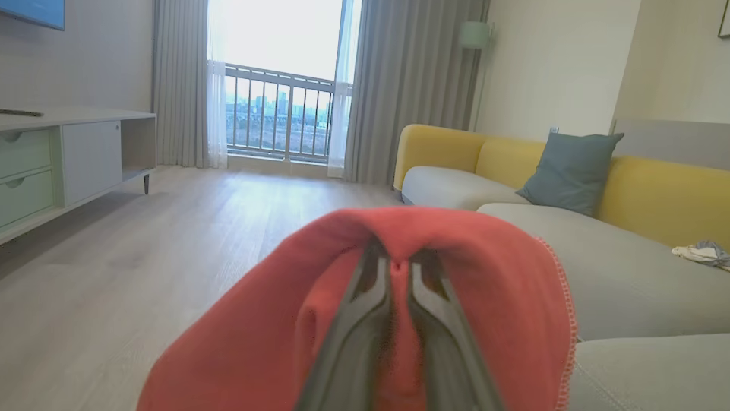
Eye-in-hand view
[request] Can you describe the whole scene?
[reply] A gripper holds a red piece of fabric in a bright living room with a pale wood floor. A yellow and grey sofa with a blue-grey cushion is on the right, and a low cabinet stands on the left. At the back, tall curtains frame a glass opening with a railing and a hazy city view.
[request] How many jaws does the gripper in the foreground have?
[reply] Two
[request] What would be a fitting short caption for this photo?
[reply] Gripper holding cloth in a living room
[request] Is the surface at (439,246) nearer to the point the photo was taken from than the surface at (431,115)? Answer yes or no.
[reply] Yes.
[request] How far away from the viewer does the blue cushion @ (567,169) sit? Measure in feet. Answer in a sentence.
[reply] The blue cushion @ (567,169) has a depth from the camera of 5.8 ft.
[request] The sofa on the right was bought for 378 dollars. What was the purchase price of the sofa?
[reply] 378 dollars
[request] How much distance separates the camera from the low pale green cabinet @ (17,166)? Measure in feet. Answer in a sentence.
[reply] The low pale green cabinet @ (17,166) appears at a camera distance of 4.1 ft.
